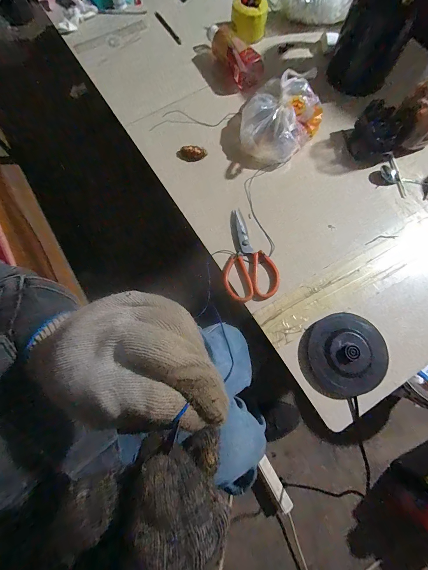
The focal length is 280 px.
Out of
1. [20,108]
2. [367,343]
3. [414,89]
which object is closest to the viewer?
[367,343]

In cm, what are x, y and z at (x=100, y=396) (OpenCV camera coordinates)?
(-5.8, 5.8, 14.2)

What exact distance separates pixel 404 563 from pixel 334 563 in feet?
0.576

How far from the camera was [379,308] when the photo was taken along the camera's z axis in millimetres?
529

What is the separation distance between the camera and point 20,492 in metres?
0.194

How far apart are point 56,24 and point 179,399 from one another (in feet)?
3.424

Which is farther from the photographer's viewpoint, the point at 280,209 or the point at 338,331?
the point at 280,209

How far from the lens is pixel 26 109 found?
102.9cm

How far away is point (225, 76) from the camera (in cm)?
67.3

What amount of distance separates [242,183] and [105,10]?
0.643m

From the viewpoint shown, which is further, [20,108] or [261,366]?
[20,108]

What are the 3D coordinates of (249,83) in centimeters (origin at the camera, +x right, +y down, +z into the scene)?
(8.6, -49.6, 67.7)

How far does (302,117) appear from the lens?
0.585m

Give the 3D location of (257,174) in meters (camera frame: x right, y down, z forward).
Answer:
(0.098, -0.247, 0.616)

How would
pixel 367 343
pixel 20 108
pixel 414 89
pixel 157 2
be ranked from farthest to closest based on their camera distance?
pixel 20 108 > pixel 157 2 > pixel 414 89 > pixel 367 343

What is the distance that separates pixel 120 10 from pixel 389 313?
3.360 ft

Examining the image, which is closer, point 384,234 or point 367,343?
point 367,343

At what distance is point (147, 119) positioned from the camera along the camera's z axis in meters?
0.675

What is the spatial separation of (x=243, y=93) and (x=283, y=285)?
0.506 metres

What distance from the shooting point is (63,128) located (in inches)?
43.15

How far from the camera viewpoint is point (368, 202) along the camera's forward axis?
591mm

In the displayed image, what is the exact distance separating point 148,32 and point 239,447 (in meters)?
1.028

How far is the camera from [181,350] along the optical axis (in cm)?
14.9
